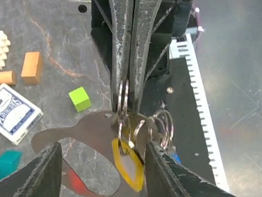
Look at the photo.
Of the spot at (248, 38) and the spot at (167, 156), the one in front from the camera's view is the spot at (167, 156).
The distance from the desk at (15, 4) to the spot at (87, 3) is 18.7 inches.
The distance separating the spot at (217, 146) and the spot at (248, 38) is roughly 8.1 inches.
The desk at (15, 4) has a depth from the camera of 23.9 inches.
